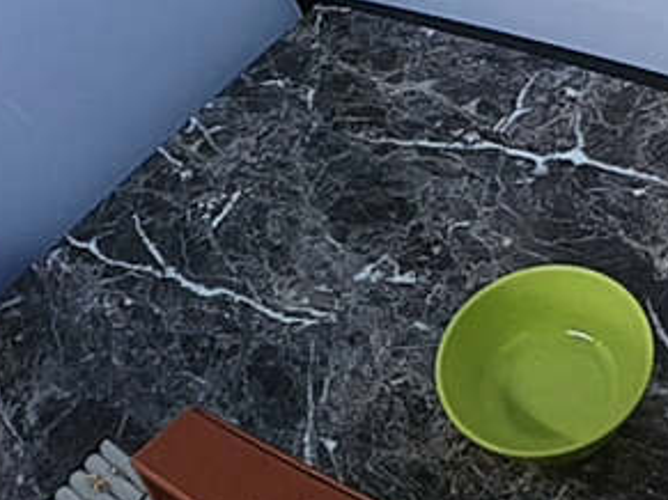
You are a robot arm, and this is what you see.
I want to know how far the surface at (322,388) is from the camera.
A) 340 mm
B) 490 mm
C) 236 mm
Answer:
B
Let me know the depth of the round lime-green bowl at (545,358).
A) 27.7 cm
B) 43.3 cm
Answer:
B
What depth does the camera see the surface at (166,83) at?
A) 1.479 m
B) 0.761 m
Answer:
B
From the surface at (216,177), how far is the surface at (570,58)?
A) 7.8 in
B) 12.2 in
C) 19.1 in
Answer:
B
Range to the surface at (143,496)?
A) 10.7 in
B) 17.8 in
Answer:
B
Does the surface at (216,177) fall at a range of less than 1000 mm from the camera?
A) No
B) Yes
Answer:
B
